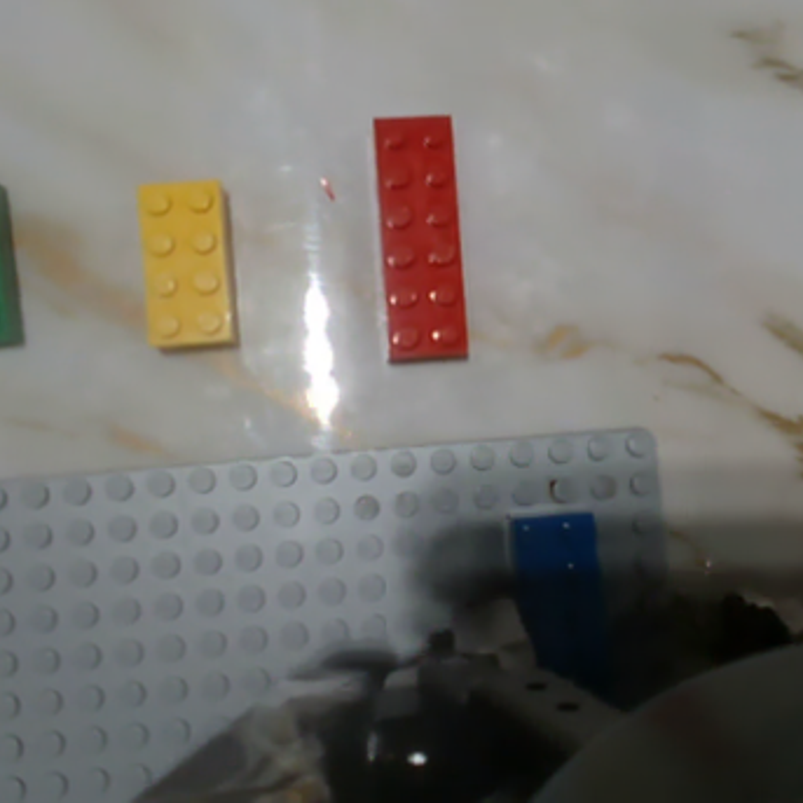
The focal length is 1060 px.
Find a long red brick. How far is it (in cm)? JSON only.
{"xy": [413, 207], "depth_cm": 21.4}
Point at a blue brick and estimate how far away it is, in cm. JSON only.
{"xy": [558, 563], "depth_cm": 20.7}
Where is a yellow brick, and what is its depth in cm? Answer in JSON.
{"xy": [183, 263], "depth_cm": 20.8}
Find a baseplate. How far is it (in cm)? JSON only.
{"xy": [26, 616], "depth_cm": 20.8}
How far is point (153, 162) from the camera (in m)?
0.218
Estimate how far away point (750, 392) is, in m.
0.222
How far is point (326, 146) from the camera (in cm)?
22.0
